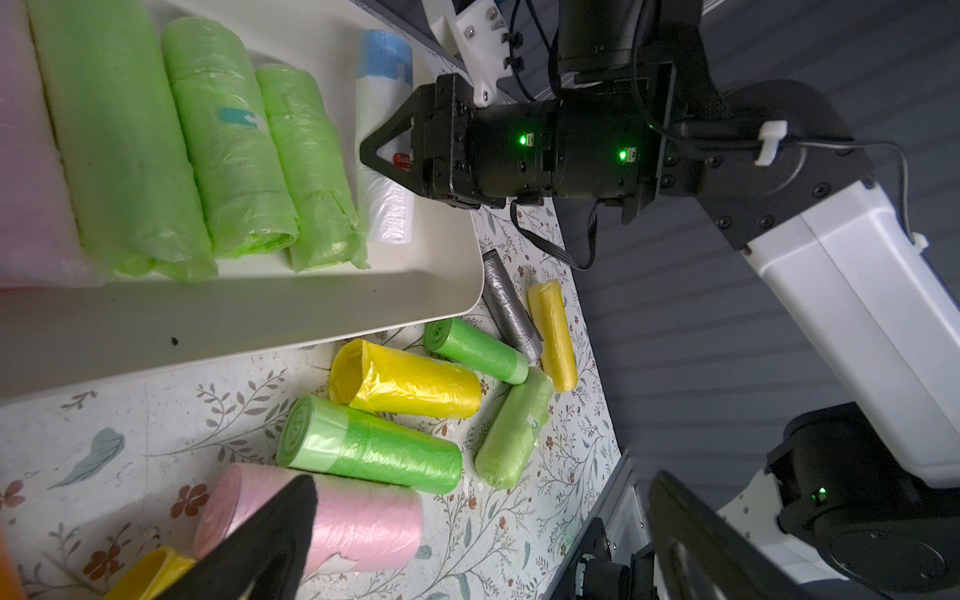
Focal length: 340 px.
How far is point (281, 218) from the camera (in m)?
0.217
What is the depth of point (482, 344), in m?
0.368
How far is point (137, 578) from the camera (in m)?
0.160
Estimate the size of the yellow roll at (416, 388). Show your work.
Physical size: about 14.1 cm
Endpoints: (331, 367), (479, 405)
Size in the image = sqrt((479 - 331)^2 + (405 - 367)^2) = 153 px
